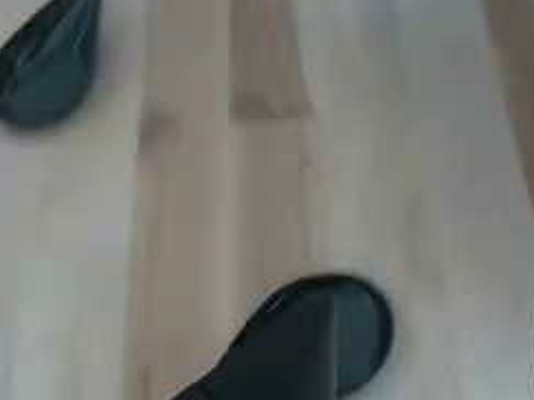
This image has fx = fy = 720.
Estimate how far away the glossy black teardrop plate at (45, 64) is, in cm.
36.4
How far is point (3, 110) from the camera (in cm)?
33.5
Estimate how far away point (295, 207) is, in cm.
31.5
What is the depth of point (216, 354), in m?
0.282
